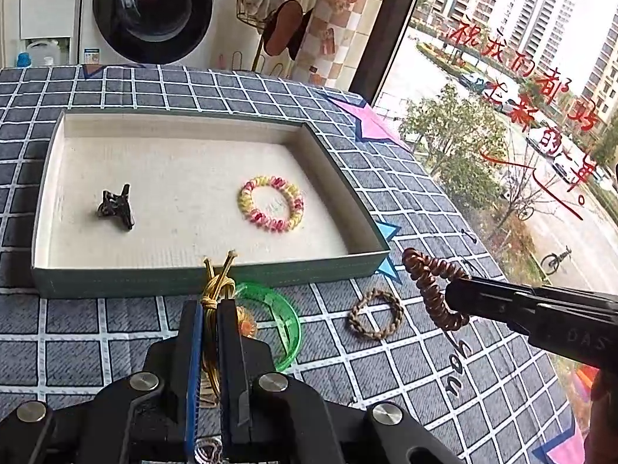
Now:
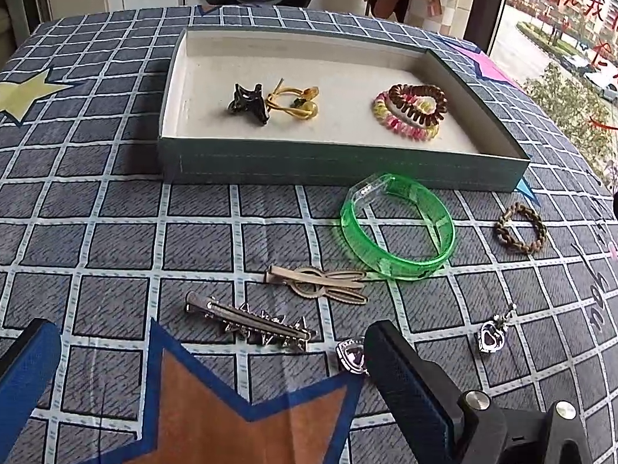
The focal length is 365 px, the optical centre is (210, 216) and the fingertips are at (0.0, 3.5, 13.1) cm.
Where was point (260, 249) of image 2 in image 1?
[125, 363]
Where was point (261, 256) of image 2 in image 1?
[126, 370]
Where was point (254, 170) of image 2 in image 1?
[117, 290]
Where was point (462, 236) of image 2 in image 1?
[312, 332]
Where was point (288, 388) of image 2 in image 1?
out of view
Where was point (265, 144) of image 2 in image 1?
[125, 270]
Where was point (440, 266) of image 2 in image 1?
[288, 366]
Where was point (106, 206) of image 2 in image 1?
out of view
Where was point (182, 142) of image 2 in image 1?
[51, 272]
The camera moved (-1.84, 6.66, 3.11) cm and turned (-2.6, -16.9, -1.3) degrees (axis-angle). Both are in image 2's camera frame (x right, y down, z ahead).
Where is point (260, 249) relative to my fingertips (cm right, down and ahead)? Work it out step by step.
Match in image 1: (125, 363)
Lens distortion: too large to triangulate
Depth by eye: about 19.7 cm
Right of the camera = (x - centre x) * depth / focal length = (260 - 210) * 19.7 / 365 = 2.7 cm
Down from the camera = (y - centre y) * depth / focal length = (249 - 216) * 19.7 / 365 = 1.8 cm
Offset = (right, down, depth) - fingertips = (2.7, 1.8, 19.7) - (0.0, 3.5, 13.1) = (2.7, -1.7, 6.6) cm
Between the fingers? no
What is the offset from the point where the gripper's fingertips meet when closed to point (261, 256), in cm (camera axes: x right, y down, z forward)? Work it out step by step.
Match in image 1: (126, 370)
Lens distortion: too large to triangulate
Depth by eye: about 19.5 cm
Right of the camera = (x - centre x) * depth / focal length = (261 - 210) * 19.5 / 365 = 2.7 cm
Down from the camera = (y - centre y) * depth / focal length = (256 - 216) * 19.5 / 365 = 2.1 cm
Offset = (right, down, depth) - fingertips = (2.7, 2.1, 19.5) - (0.0, 3.5, 13.1) = (2.7, -1.4, 6.4) cm
Between the fingers? no
